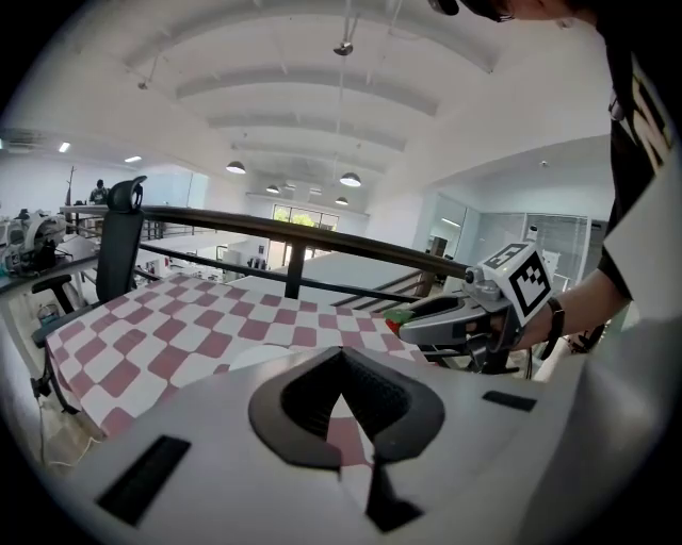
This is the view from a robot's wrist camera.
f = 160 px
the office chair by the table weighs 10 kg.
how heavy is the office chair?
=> 10 kg
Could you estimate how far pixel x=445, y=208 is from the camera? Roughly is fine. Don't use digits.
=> three hundred twelve centimetres
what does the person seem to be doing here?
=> they seem to be using a hand-held gripper to pick up or move a small red and green object over the table.
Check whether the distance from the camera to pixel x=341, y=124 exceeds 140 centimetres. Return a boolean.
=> true
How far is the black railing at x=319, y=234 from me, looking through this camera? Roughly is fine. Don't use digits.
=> sixty-one centimetres
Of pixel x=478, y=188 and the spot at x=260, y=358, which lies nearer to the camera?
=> the spot at x=260, y=358
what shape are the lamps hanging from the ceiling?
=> they're dome shaped, like upside-down bowls.
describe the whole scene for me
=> it's a bright indoor space with a high white curved ceiling, seen through a fisheye lens. a table with a checkered cloth sits next to a dark railing, with an office chair on the left. on the right, someone's arm is working a gripper that has a black and white marker on it.
